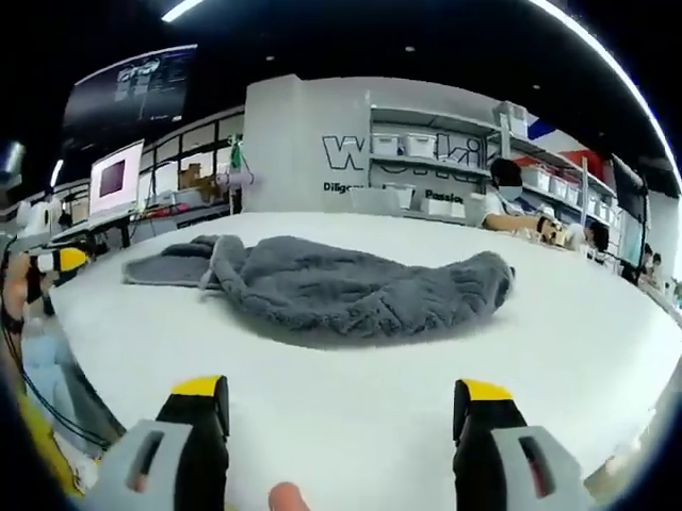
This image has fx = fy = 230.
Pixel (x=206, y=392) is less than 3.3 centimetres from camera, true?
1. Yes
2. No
2
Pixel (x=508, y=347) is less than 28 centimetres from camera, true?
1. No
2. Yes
2
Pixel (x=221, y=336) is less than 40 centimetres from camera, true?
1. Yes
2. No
1
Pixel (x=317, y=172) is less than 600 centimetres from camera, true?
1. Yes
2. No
1
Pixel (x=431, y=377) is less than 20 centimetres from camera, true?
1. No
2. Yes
2
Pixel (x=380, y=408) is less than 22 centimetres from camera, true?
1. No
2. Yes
2
